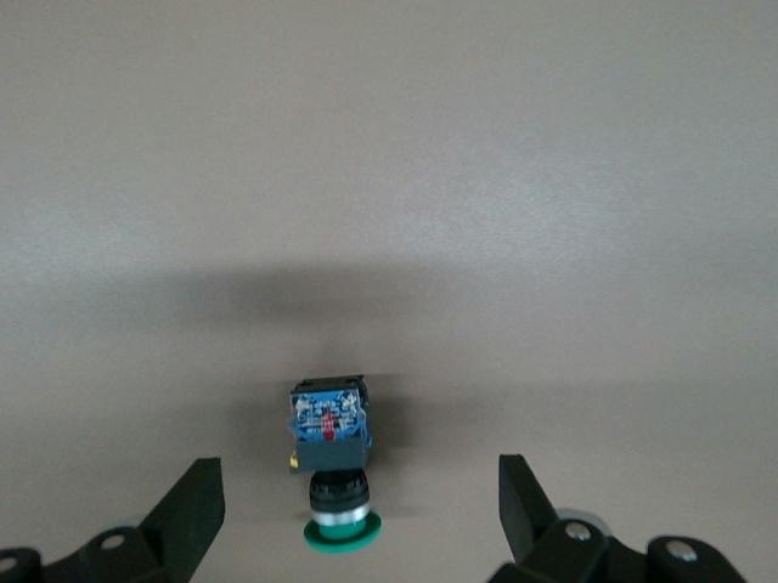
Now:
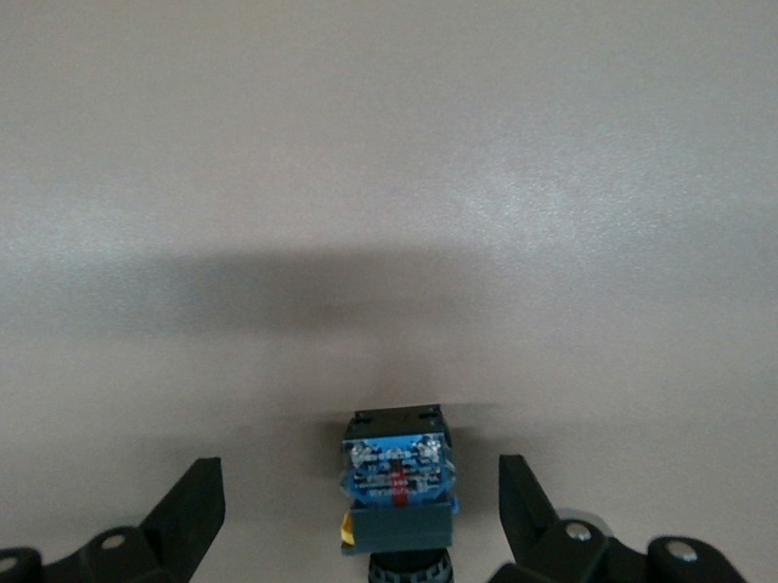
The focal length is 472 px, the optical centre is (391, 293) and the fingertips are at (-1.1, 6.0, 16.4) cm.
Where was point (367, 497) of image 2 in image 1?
[306, 433]
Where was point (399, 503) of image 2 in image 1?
[328, 437]
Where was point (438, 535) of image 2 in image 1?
[355, 459]
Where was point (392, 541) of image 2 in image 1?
[324, 463]
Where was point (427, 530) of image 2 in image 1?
[348, 456]
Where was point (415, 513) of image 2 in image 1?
[339, 444]
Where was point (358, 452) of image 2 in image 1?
[300, 403]
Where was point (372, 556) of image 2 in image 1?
[312, 475]
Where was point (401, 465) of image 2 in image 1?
[329, 411]
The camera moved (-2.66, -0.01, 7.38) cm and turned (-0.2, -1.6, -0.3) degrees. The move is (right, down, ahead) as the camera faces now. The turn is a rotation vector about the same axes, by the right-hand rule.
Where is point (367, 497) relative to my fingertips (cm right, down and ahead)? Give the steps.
Same point in image 1: (306, 433)
Lens distortion: small
Without the rotation = (306, 433) rotated by (0.2, 1.6, 0.3) degrees = (319, 430)
Disparity in y = 430 - 497 = -67 px
Pixels from centre = 430 - 293 = 137 px
Depth = (focal length · move down - pixels from centre · move ahead) / disparity = (472 · (-0.01) - 137 · 7.38) / (-67) = (-4.72 - 1011.06) / (-67) = -1015.78 / (-67) = 15.2 cm
Right of the camera = (x - centre x) · depth / focal length = (367 - 391) · 15.2 / 472 = -0.8 cm
Down from the camera = (y - centre y) · depth / focal length = (497 - 293) · 15.2 / 472 = 6.6 cm
Offset = (right, down, depth) - fingertips = (-0.8, 6.6, 15.2) - (-1.1, 6.0, 16.4) = (0.3, 0.6, -1.2) cm
Is that point where the fingertips would close? yes
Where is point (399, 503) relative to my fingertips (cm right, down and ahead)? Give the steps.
Same point in image 1: (328, 437)
Lens distortion: small
Without the rotation = (328, 437) rotated by (0.2, 1.6, 0.3) degrees = (341, 434)
Disparity in y = 434 - 503 = -69 px
Pixels from centre = 434 - 293 = 141 px
Depth = (focal length · move down - pixels from centre · move ahead) / disparity = (472 · (-0.01) - 141 · 7.38) / (-69) = (-4.72 - 1040.58) / (-69) = -1045.3 / (-69) = 15.1 cm
Right of the camera = (x - centre x) · depth / focal length = (399 - 391) · 15.1 / 472 = 0.3 cm
Down from the camera = (y - centre y) · depth / focal length = (503 - 293) · 15.1 / 472 = 6.7 cm
Offset = (right, down, depth) - fingertips = (0.3, 6.7, 15.1) - (-1.1, 6.0, 16.4) = (1.4, 0.7, -1.3) cm
Is that point where the fingertips would close? yes
